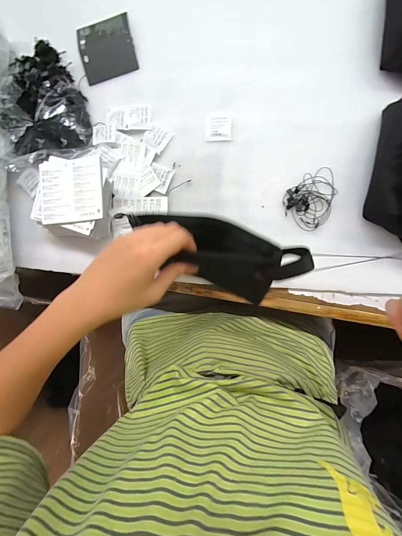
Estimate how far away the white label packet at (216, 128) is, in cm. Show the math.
Edge pixels: (218, 114), (218, 141)
Physical size: about 4.3 cm
Apparent size = 141 - 114 = 27 px
Focal length: about 260 px
Distance = focal length * physical size / apparent size = 260 * 4.3 / 27 = 41.4 cm
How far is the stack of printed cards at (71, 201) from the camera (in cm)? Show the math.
Edge pixels: (92, 153), (92, 237)
Physical size: about 13.0 cm
Apparent size = 237 - 153 = 84 px
Distance = focal length * physical size / apparent size = 260 * 13.0 / 84 = 40.2 cm
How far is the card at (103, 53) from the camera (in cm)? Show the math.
Edge pixels: (99, 21), (115, 78)
Physical size: about 9.5 cm
Apparent size = sqrt((115 - 99)^2 + (78 - 21)^2) = 59 px
Distance = focal length * physical size / apparent size = 260 * 9.5 / 59 = 41.9 cm
